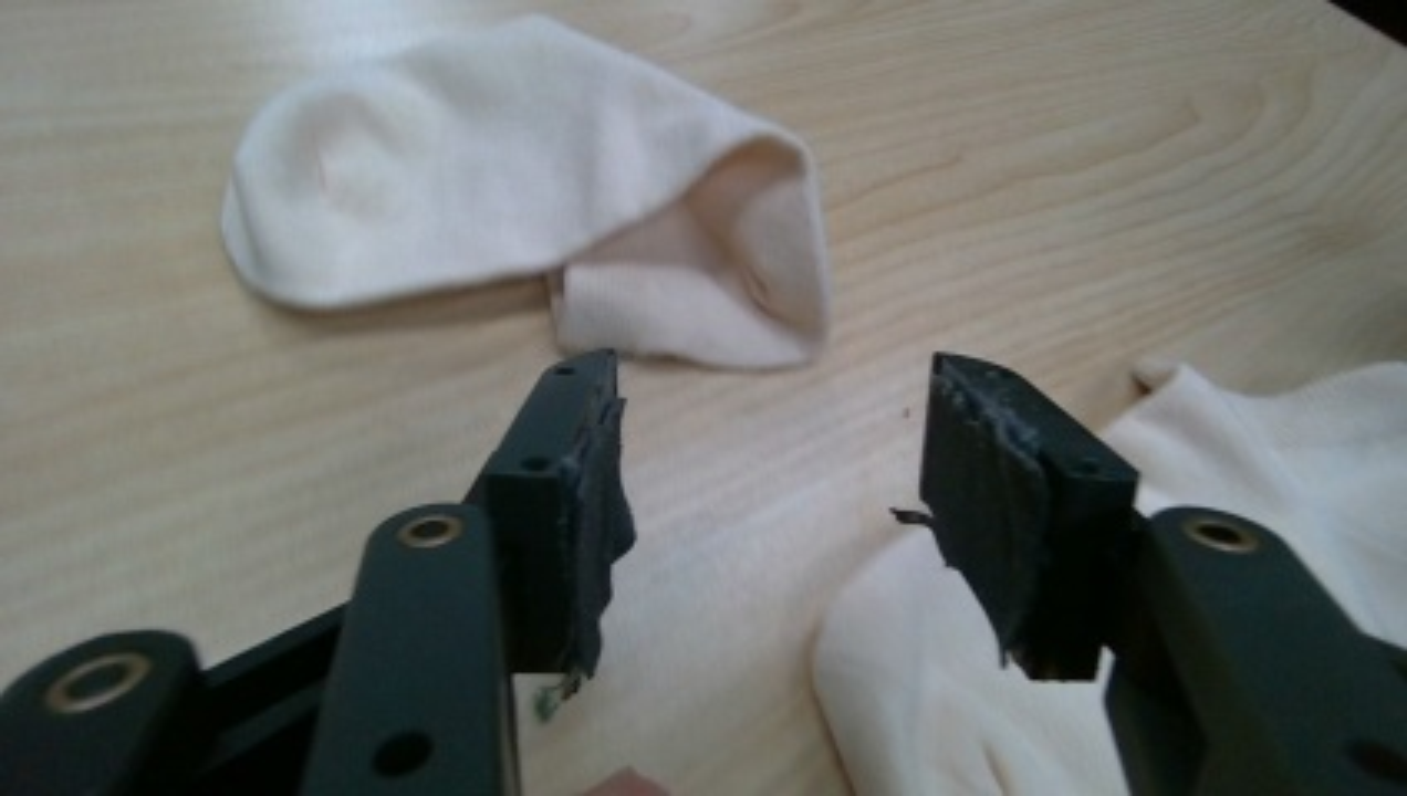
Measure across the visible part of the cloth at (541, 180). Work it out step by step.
Actual size: about 12.4 cm
Endpoints: (244, 136), (822, 222)
Apparent size = sqrt((822 - 244)^2 + (222 - 136)^2) = 584 px
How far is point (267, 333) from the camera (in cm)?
14.5
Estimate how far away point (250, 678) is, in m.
0.064
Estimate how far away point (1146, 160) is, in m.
0.255
